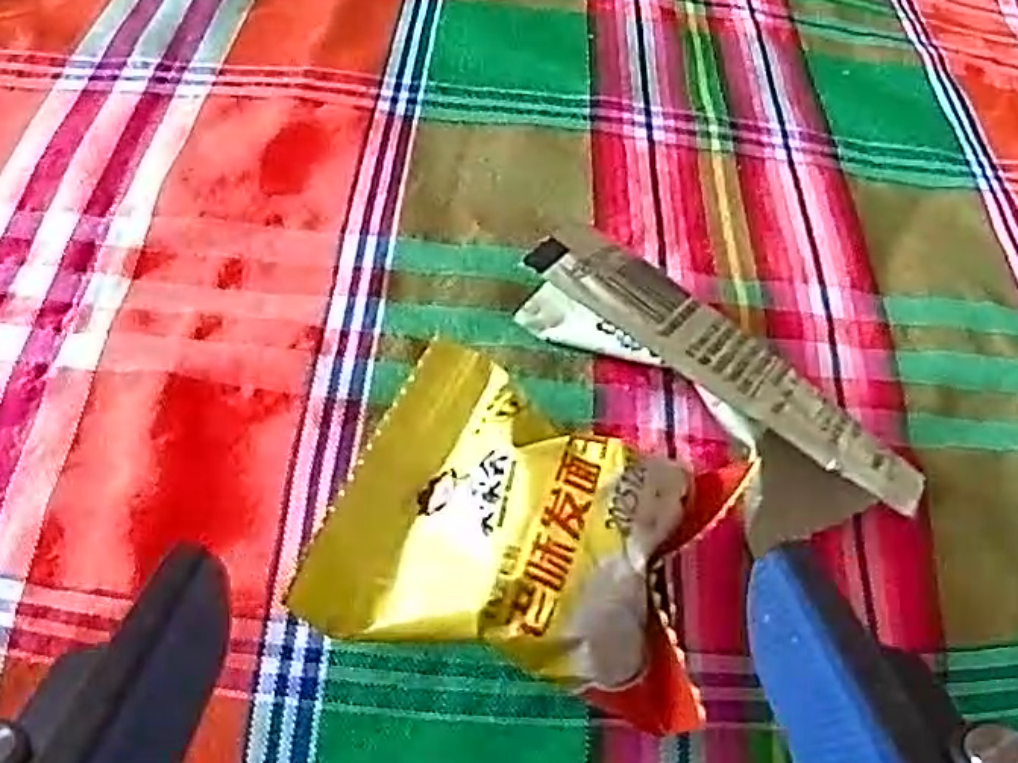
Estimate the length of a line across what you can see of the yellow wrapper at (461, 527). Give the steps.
Real span ≈ 5.0 cm
Edges: (355, 467), (652, 635)
Span in the image = √((652 − 355)² + (635 − 467)²) = 341 px
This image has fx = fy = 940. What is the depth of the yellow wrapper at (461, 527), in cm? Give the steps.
Distance = focal length × real span ÷ span in the image = 940 × 5.0 ÷ 341 = 13.8 cm
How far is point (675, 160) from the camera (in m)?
0.221
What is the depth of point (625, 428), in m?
0.170
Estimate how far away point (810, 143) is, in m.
0.230
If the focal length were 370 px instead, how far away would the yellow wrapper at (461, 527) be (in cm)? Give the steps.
Distance = focal length × real span ÷ span in the image = 370 × 5.0 ÷ 341 = 5.4 cm
